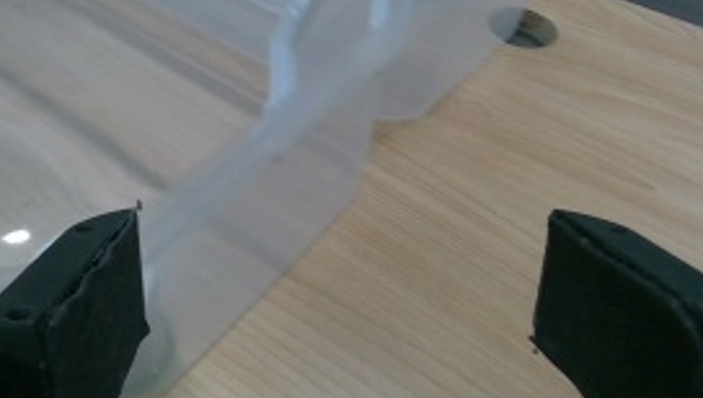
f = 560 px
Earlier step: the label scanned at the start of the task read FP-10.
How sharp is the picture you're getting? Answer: Rather soft and slightly blurry
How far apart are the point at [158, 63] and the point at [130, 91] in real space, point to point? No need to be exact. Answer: 0.03 m
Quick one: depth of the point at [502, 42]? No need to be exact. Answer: 0.38 m
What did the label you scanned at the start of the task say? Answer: The label read FP-10.
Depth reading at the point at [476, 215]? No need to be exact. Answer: 0.28 m
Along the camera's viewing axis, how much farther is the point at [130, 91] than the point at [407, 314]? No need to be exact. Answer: 0.07 m
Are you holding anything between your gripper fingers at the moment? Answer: No, nothing is gripped.
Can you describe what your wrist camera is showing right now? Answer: Two dark gripper fingers are open at the lower left and lower right, above a light wood-grain surface. A translucent plastic object, which looks like a clear container or tray, covers much of the left side. A round hole is visible in the surface near the top right.
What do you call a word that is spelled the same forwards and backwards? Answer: A word that reads the same in both directions is called a palindrome.
